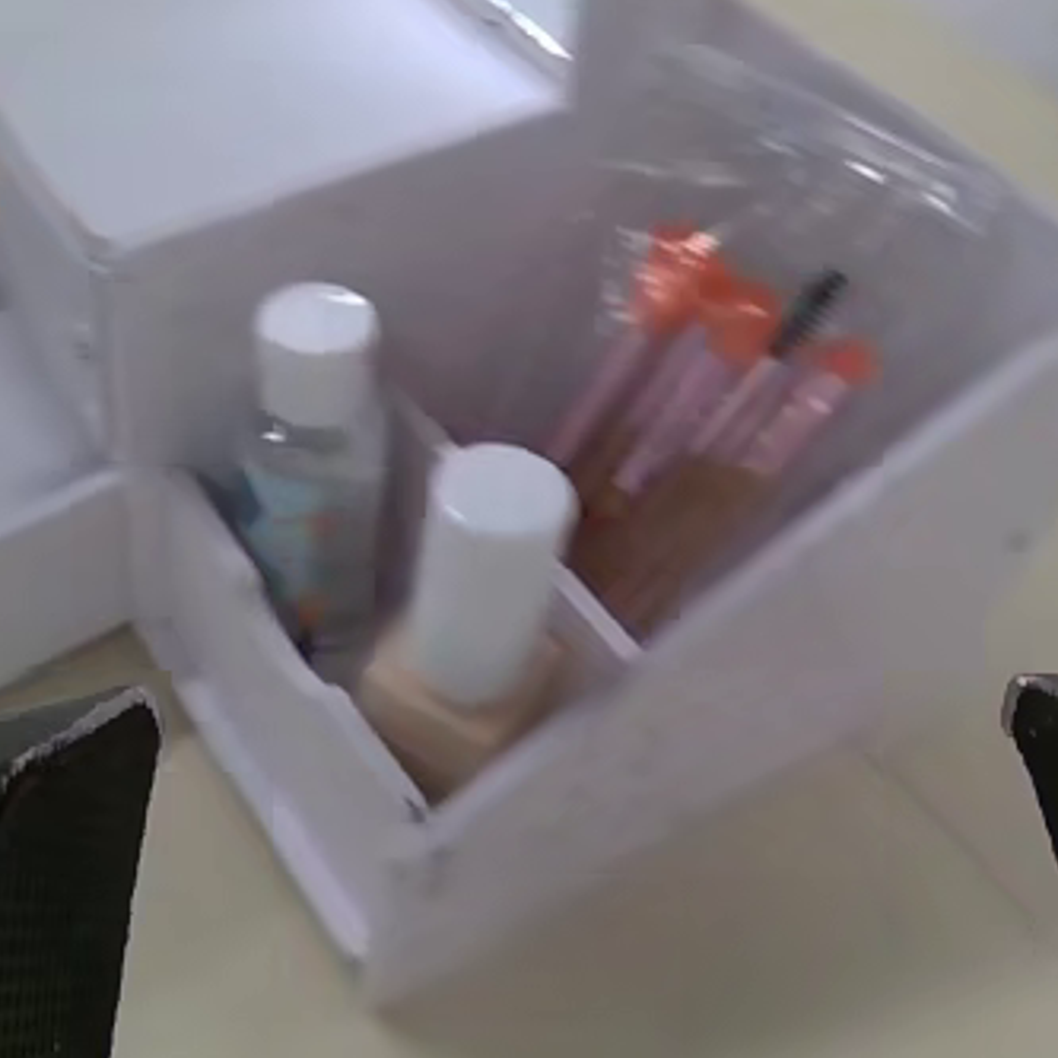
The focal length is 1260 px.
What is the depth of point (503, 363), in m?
0.316
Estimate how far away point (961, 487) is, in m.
0.248
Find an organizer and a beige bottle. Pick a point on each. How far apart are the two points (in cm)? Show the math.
Organizer: pixel (211, 87), depth ≈ 27.9 cm
Beige bottle: pixel (459, 681), depth ≈ 23.0 cm
Difference in the image plane ≈ 14.2 cm
Depth difference = 27.9 - 23.0 = 4.9 cm
Distance = √(difference in the image plane² + depth difference²) = √(14.2² + 4.9²) = 15.0 cm
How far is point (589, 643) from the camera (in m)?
0.239
